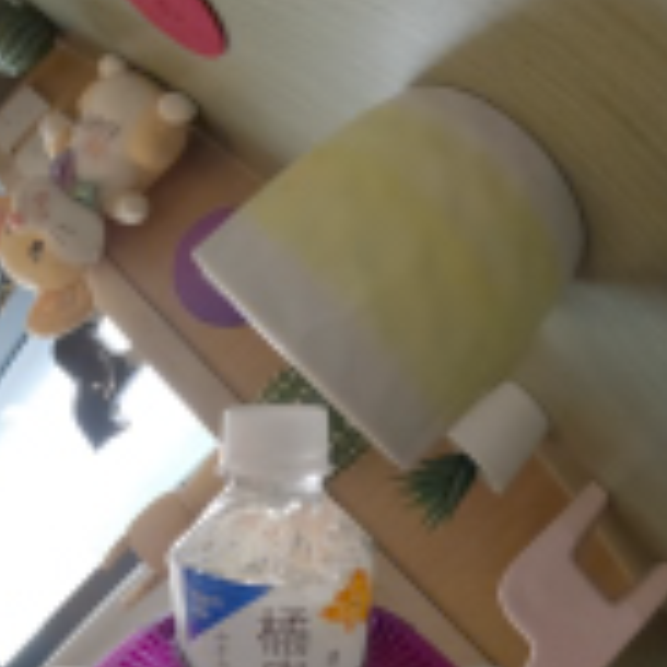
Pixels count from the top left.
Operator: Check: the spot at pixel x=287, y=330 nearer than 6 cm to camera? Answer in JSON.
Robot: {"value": false}
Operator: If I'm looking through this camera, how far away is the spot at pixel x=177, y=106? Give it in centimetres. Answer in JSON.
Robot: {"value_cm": 35.8}
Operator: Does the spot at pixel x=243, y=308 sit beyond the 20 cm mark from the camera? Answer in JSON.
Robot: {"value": false}
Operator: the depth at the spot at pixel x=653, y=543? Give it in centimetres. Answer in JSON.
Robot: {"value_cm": 24.6}
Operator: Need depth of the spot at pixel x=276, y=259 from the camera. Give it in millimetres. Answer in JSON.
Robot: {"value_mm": 109}
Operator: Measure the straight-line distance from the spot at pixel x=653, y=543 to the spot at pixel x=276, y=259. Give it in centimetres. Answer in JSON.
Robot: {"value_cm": 31.0}
